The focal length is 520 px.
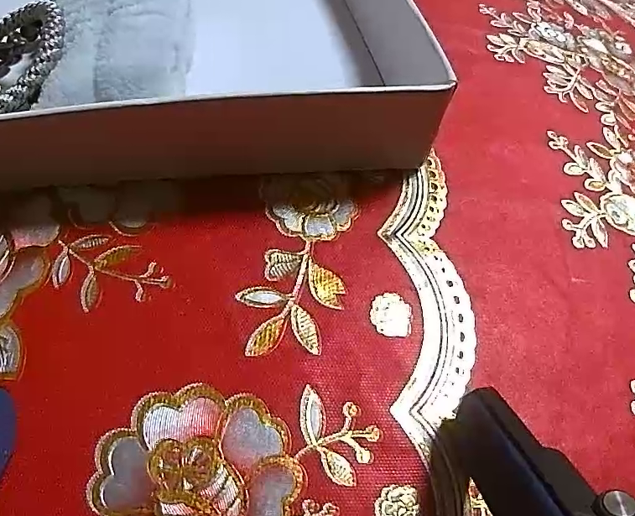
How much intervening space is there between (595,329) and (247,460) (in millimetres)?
108

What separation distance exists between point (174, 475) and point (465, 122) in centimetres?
15.5

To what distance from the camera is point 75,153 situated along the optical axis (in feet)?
0.427

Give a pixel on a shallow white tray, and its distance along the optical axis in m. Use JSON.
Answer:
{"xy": [57, 162], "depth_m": 0.132}

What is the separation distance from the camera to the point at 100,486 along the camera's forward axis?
3.90 inches

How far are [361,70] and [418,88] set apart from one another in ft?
0.208

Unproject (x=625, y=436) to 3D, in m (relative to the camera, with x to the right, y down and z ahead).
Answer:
(0.090, 0.050, 0.123)

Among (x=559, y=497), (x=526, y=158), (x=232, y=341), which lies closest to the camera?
(x=559, y=497)

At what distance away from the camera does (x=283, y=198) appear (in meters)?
0.152

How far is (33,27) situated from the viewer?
14.9 cm

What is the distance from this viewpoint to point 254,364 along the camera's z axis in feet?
0.400

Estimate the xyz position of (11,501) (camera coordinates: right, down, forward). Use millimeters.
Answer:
(-66, 56, 92)

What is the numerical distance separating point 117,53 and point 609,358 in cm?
16.7

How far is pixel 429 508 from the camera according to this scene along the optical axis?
0.354 ft

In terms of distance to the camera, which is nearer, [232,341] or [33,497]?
[33,497]

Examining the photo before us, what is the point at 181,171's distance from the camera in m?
0.146

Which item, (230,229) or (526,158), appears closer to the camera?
(230,229)

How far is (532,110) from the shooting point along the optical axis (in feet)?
0.652

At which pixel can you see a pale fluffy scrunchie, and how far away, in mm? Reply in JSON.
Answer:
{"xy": [133, 27], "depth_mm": 133}
